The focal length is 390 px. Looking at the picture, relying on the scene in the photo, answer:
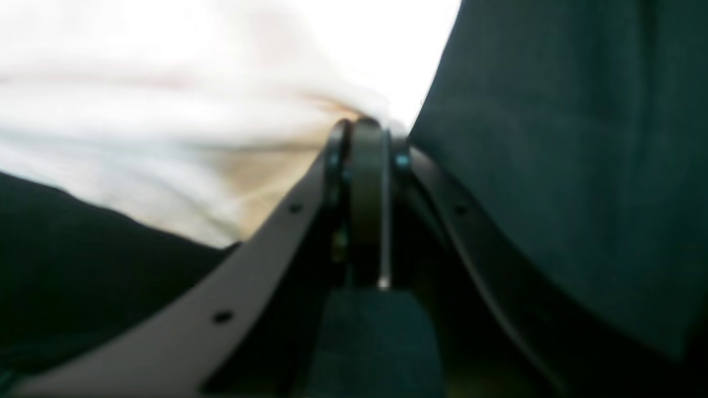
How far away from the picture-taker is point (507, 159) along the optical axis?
0.703ft

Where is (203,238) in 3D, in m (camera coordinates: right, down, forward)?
(-0.089, 0.023, 0.240)

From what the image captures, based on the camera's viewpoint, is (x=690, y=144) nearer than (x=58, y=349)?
Yes

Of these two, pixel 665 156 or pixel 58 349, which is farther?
pixel 58 349

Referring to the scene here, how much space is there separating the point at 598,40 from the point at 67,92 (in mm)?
284

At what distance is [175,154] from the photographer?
0.701ft

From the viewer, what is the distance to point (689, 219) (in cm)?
21.7

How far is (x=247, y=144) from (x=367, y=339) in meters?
0.151

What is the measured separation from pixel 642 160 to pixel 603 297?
8.9 centimetres

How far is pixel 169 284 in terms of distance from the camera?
25.8 cm

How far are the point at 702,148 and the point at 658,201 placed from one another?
0.119 feet

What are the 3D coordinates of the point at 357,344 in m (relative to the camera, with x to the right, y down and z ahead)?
(0.003, 0.097, 0.265)

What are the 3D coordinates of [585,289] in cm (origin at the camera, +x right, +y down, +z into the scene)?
(14.4, 5.6, 23.7)

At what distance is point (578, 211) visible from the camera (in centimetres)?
22.1

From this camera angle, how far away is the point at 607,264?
23.0 centimetres

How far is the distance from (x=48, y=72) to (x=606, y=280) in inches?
13.45

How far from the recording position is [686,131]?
0.202 m

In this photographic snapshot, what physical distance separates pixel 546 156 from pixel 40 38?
279 mm

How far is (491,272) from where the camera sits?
66 millimetres

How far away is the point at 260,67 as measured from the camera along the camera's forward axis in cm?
19.4
